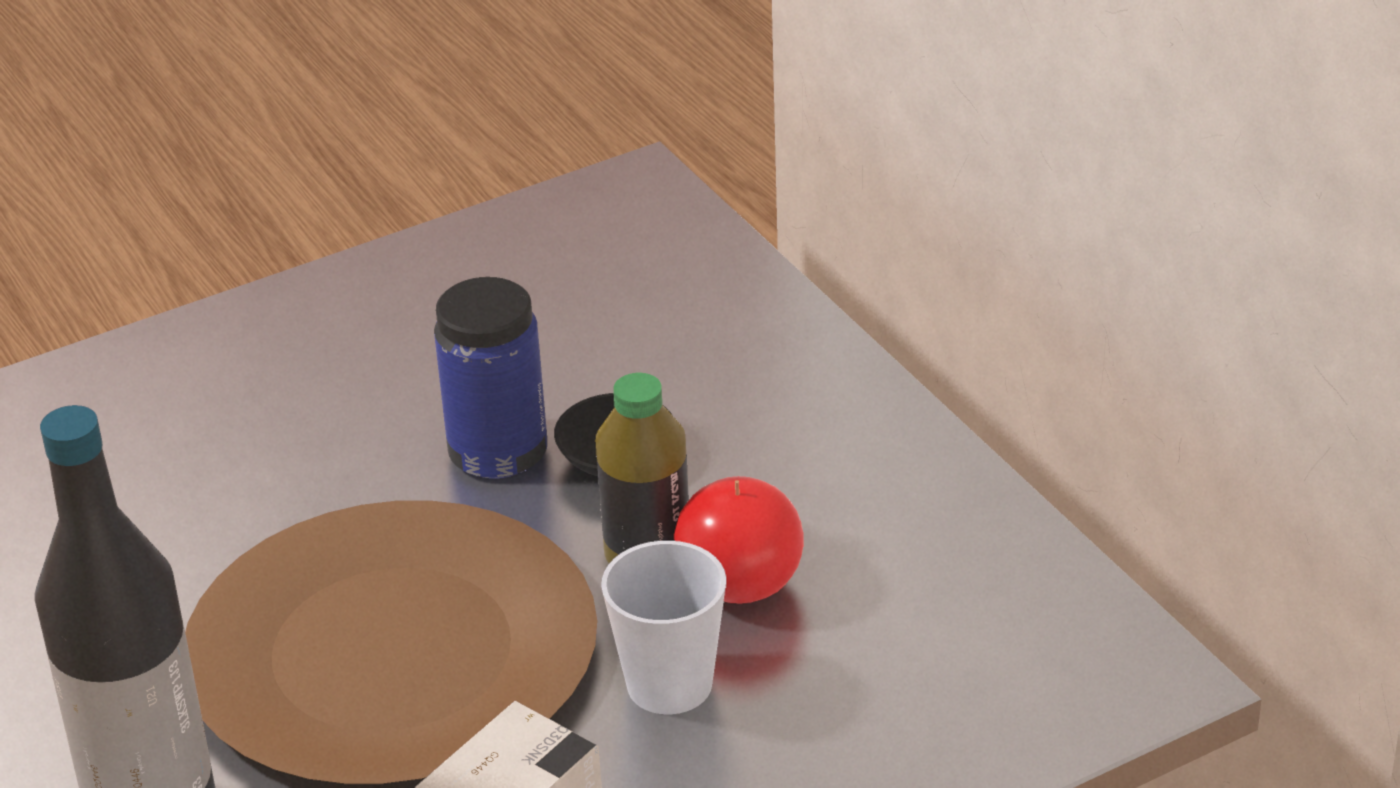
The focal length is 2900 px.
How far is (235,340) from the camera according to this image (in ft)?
6.821

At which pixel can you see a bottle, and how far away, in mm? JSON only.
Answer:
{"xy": [114, 629], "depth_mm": 1561}

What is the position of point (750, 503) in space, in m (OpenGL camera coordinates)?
(0.031, -0.068, -1.800)

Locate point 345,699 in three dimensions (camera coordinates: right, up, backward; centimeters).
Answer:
(-21.7, -18.7, -177.6)

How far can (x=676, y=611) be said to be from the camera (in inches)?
70.09

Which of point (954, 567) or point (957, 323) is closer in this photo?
point (954, 567)

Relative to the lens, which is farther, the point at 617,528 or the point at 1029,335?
the point at 1029,335

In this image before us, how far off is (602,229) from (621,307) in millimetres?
101

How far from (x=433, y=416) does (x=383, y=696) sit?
0.925 feet

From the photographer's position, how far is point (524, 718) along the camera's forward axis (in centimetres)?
166.2

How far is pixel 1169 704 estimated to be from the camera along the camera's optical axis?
175.2cm

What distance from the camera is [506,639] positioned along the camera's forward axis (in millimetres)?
1813

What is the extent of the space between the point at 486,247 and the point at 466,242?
0.67 inches

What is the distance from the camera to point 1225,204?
5.933 ft

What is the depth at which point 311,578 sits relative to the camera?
1.861m

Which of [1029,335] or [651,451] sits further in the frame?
[1029,335]

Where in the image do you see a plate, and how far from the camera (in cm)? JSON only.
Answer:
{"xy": [387, 638], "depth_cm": 181.8}

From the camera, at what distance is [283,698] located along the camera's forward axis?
1.777 m

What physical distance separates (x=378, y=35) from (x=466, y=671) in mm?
2435
